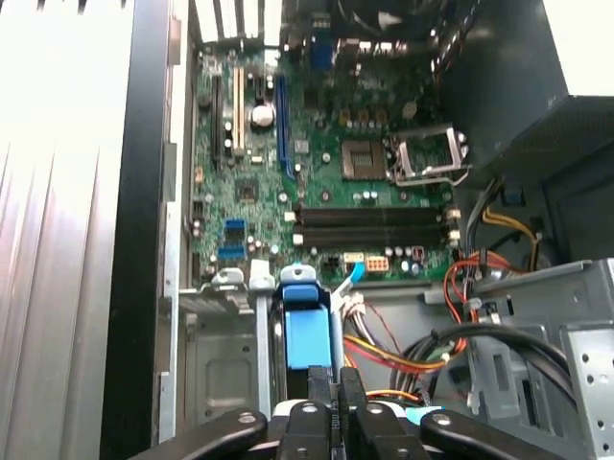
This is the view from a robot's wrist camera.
Query: Give me the range from the camera to point (x=360, y=442). (in inches) A rough figure will do. Answer in a sentence.
Result: Seen from the camera, point (x=360, y=442) lies at a depth of 4 inches.
Query: Point (x=271, y=377) is how far from the camera? (in inches) A rough figure will do. Answer in a sentence.
Result: The distance from the camera to point (x=271, y=377) comes out to 7 inches.
Query: Let me know whether point (x=574, y=226) is farther from the camera than 7.8 inches. (Y/N)
Result: Y.
Query: Work out how far point (x=205, y=415) is from the camera's viewpoint. (in inches) A rough figure will do. Answer in a sentence.
Result: As far as I can tell, point (x=205, y=415) is 12 inches from the camera.
